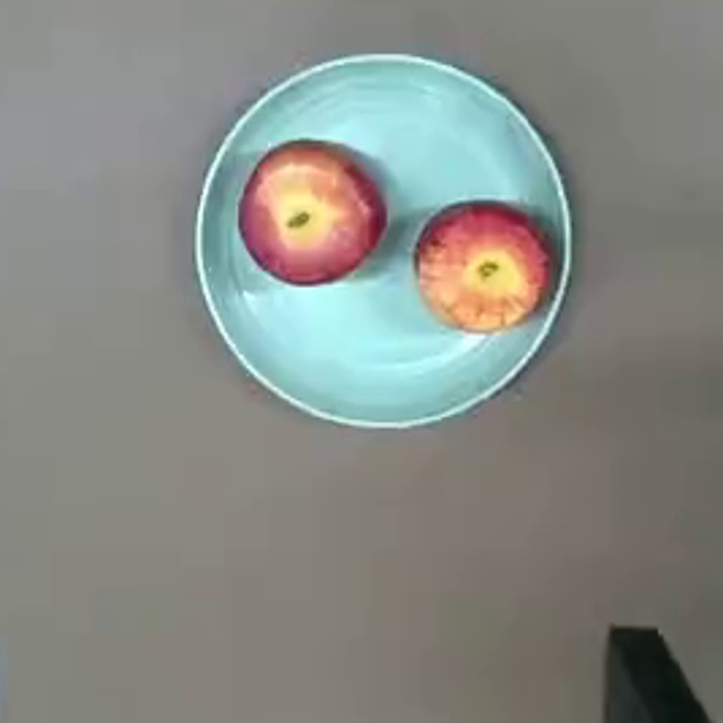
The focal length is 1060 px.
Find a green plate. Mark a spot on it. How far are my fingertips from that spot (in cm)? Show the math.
Where the fingertips would meet: at (303, 643), depth ≈ 15.6 cm
Green plate: at (385, 385), depth ≈ 58.2 cm
Ahead = object depth − fingertip depth = 58.2 − 15.6 = 42.6 cm
Right of the fingertips ≈ 2.3 cm
Down from the fingertips ≈ -0.4 cm
Straight-line distance = √(ahead² + right² + down²) = √(42.6² + 2.3² + (-0.4)²) = 42.7 cm
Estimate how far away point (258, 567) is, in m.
0.614
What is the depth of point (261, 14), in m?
0.574
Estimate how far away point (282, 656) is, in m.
0.620
